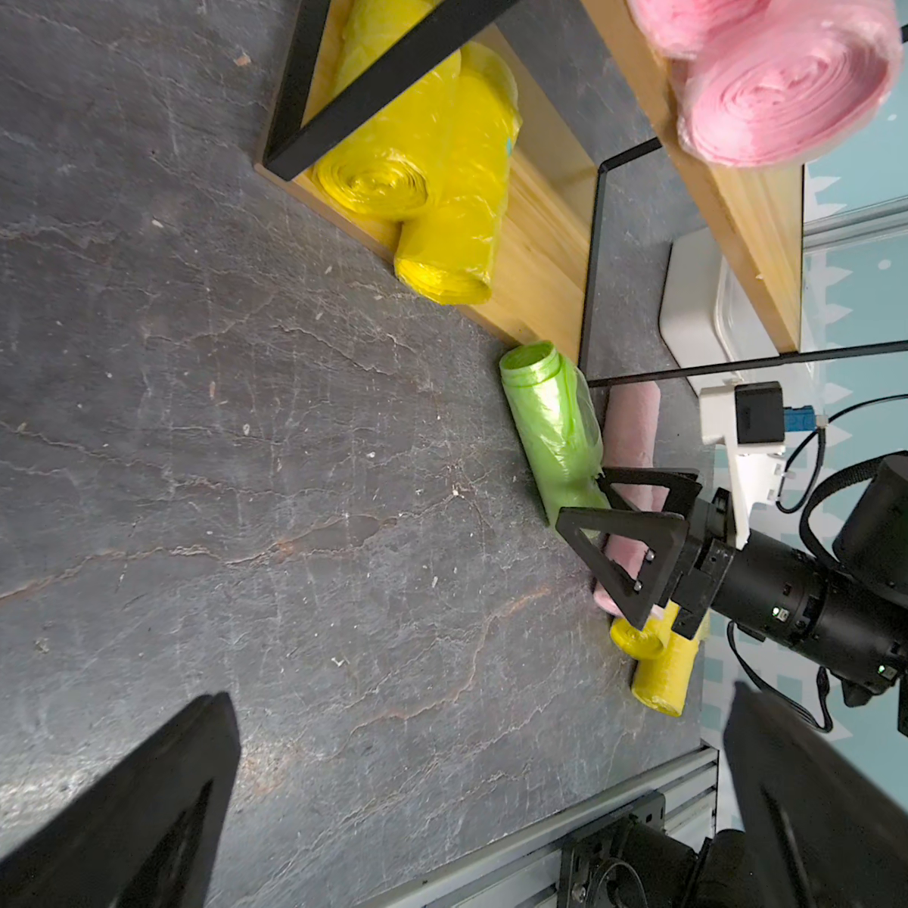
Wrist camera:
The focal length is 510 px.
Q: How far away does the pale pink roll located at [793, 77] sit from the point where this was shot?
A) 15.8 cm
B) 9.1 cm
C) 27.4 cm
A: A
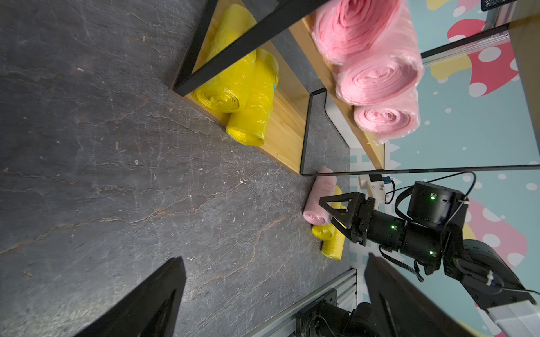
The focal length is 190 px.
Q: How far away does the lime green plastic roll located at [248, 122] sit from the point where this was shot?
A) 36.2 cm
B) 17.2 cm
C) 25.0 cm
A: C
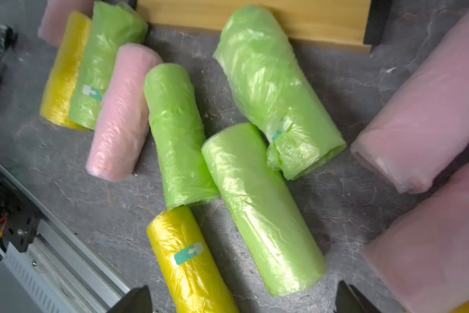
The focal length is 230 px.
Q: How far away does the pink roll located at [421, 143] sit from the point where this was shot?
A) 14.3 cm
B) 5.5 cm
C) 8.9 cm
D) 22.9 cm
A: A
